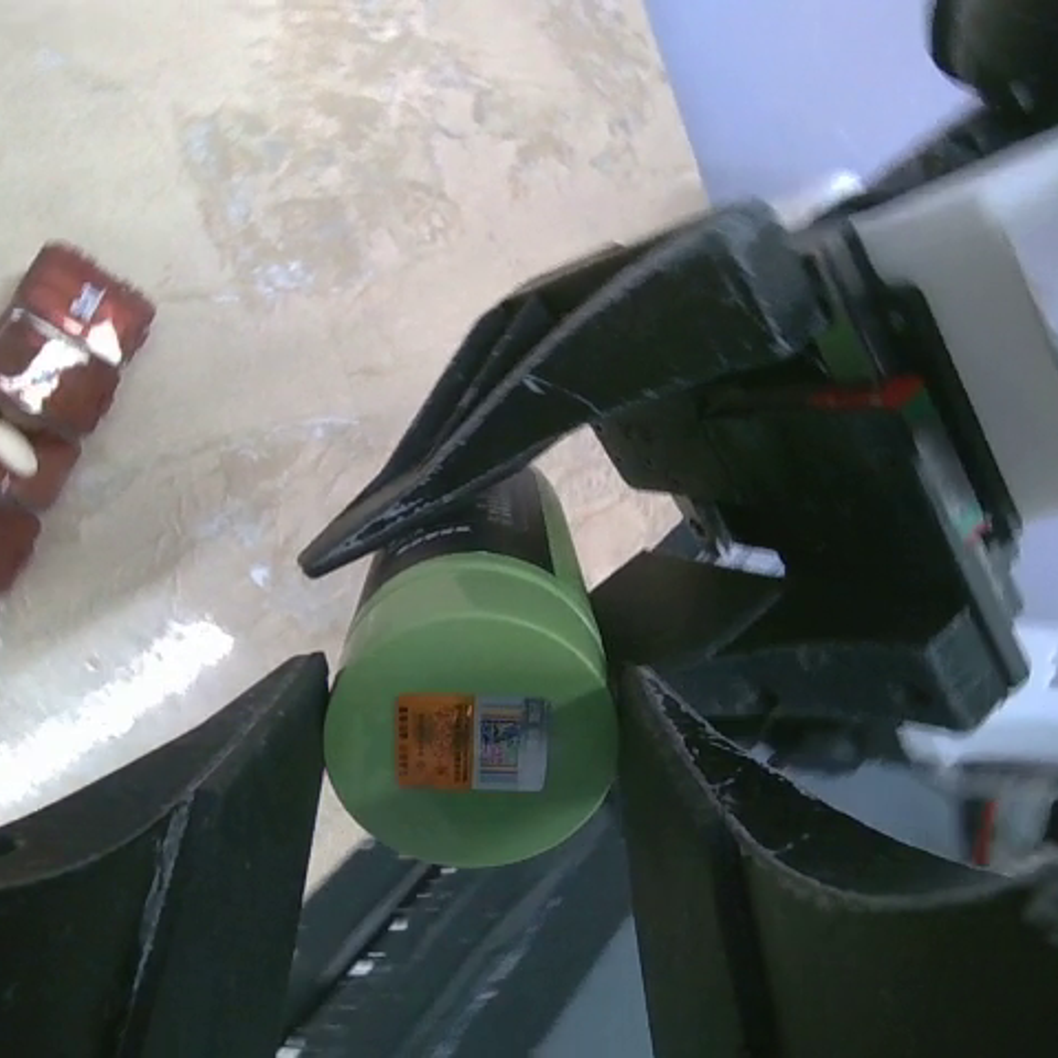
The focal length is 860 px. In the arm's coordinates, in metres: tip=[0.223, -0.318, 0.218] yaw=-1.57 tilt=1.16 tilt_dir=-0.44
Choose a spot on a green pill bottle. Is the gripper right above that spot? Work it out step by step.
Green pill bottle: pixel (472, 717)
Where the gripper would land: (471, 677)
Gap right in the picture ~ -0.006 m
Gap up in the picture ~ -0.006 m
Picture right, in the arm's axes = (cos(yaw), sin(yaw)) = (cos(-1.57), sin(-1.57)) = (0.001, -1.000)
Picture up, in the arm's axes = (-sin(yaw), cos(yaw)) = (1.000, 0.001)
Move = gap right * picture right + gap up * picture up = -0.006 * (0.001, -1.000) + (-0.006) * (1.000, 0.001) = (-0.006, 0.006) m
New position = tip + move = (0.223, -0.318) + (-0.006, 0.006) = (0.217, -0.312) m
Length of the move = sqrt((-0.006)**2 + 0.006**2) = 0.008 m
Lined up (within 0.02 m)? 0.008 < 0.02, so yes
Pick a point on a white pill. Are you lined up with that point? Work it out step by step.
White pill: pixel (12, 450)
Where the gripper would land: (471, 677)
Gap right in the picture ~ -0.024 m
Gap up in the picture ~ 0.069 m
Picture right, in the arm's axes = (cos(yaw), sin(yaw)) = (cos(-1.57), sin(-1.57)) = (0.001, -1.000)
Picture up, in the arm's axes = (-sin(yaw), cos(yaw)) = (1.000, 0.001)
Move = gap right * picture right + gap up * picture up = -0.024 * (0.001, -1.000) + 0.069 * (1.000, 0.001) = (0.069, 0.024) m
New position = tip + move = (0.223, -0.318) + (0.069, 0.024) = (0.292, -0.294) m
Length of the move = sqrt(0.069**2 + 0.024**2) = 0.073 m
Lined up (within 0.02 m)? 0.073 >= 0.02, so no
